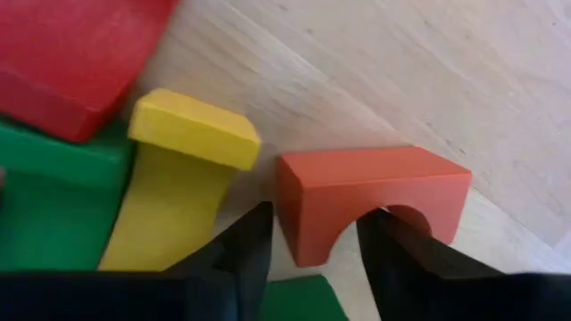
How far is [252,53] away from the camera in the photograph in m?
0.09

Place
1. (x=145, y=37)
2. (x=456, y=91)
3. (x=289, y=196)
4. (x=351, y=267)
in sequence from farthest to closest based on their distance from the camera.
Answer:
(x=351, y=267) → (x=456, y=91) → (x=289, y=196) → (x=145, y=37)

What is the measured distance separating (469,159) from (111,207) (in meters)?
0.14

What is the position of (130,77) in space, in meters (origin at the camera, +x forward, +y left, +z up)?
(0.070, 0.038, 0.021)

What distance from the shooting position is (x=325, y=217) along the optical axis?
0.09 metres

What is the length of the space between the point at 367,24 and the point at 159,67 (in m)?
0.07

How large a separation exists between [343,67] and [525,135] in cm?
10.1

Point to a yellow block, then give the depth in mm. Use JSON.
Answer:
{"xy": [177, 187], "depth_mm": 78}

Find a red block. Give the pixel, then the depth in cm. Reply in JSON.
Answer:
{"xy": [80, 62], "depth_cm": 6.2}

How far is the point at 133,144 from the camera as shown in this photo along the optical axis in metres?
0.08

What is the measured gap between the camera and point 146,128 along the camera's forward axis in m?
0.06

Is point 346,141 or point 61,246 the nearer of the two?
point 61,246

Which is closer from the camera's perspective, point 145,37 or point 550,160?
point 145,37

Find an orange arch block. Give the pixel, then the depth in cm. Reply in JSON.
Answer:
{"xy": [370, 201], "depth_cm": 8.8}

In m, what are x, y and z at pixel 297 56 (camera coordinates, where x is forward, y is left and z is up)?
(0.095, -0.004, 0.035)

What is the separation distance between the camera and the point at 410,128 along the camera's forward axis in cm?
11.6

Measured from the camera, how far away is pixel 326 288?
0.411ft

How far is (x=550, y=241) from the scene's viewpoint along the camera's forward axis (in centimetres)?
17.2

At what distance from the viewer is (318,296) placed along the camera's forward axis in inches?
4.74

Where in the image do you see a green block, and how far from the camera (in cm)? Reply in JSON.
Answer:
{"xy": [45, 196], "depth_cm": 7.2}

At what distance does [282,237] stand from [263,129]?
0.05 m
